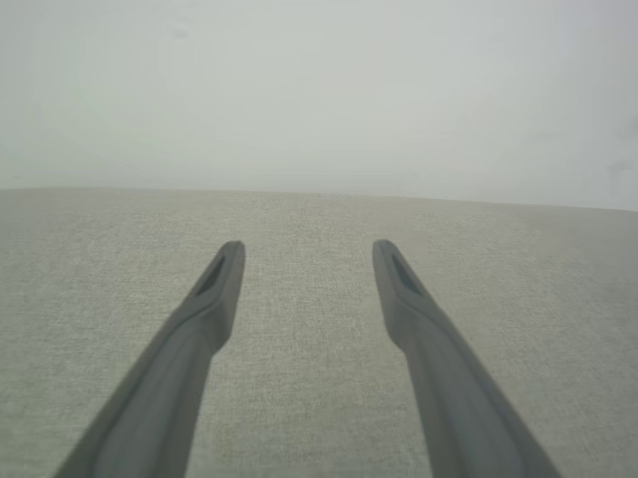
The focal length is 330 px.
what is distance of the point at x=462, y=352 to the camera
Give it in cm. Answer in a sentence. The point at x=462, y=352 sits 6.8 centimeters from the camera.
Estimate the distance that separates the point at x=60, y=274 and the point at x=46, y=162. Give it in cm. Answer in a sentence. The direct distance between the point at x=60, y=274 and the point at x=46, y=162 works out to 40.1 centimeters.
I want to know how far the point at x=60, y=274 is from the camera. Give it in cm. Answer in a sentence. The distance from the camera to the point at x=60, y=274 is 25.6 centimeters.
